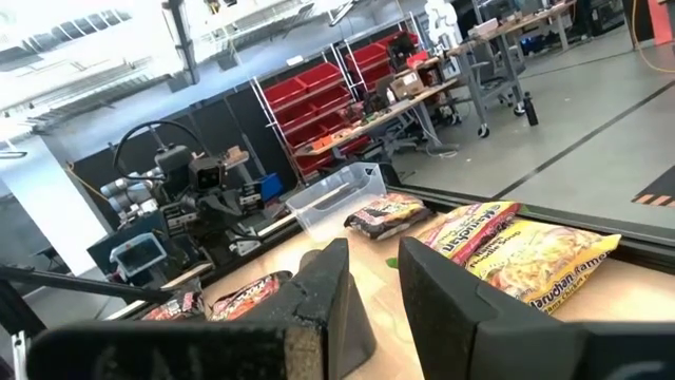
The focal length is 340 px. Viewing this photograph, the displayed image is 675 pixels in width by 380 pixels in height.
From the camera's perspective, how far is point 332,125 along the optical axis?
4.532m

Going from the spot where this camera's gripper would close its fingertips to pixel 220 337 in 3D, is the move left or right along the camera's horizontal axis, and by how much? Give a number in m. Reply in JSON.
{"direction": "left", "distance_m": 0.023}

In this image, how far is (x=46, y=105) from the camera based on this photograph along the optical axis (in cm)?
406.3

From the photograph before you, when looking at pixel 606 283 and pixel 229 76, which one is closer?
pixel 606 283

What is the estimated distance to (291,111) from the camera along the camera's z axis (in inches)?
173.78

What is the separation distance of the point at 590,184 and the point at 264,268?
2.114 metres

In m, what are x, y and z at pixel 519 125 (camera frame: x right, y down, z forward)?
(1.898, -0.711, 3.560)

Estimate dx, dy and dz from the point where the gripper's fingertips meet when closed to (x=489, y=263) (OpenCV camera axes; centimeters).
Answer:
(13.9, 5.1, 22.7)

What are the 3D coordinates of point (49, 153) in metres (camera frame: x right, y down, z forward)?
(-3.626, -0.494, 4.238)

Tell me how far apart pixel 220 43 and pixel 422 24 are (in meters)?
2.895

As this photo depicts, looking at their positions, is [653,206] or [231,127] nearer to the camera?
[653,206]

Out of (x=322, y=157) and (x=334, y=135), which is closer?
(x=334, y=135)

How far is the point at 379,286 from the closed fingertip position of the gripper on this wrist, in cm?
36.1

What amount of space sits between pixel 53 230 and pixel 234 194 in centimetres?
498.7

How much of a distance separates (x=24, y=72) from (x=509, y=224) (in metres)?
5.124

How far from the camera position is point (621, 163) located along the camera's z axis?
6.727 feet

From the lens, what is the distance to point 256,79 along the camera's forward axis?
14.657ft

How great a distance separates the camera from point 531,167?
2.559 m

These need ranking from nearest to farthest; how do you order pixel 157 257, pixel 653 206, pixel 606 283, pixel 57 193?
1. pixel 606 283
2. pixel 653 206
3. pixel 157 257
4. pixel 57 193

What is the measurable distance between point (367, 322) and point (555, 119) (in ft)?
11.847

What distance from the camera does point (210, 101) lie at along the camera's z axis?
4250 millimetres

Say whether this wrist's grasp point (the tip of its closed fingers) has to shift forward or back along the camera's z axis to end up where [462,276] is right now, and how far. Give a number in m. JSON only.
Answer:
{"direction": "back", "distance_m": 0.033}

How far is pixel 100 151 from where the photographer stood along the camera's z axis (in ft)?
14.367

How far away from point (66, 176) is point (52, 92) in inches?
40.38

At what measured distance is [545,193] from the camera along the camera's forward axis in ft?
7.002

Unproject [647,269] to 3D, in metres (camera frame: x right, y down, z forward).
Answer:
(0.267, 0.066, 0.292)

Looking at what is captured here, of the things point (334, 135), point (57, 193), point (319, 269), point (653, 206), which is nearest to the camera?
point (319, 269)
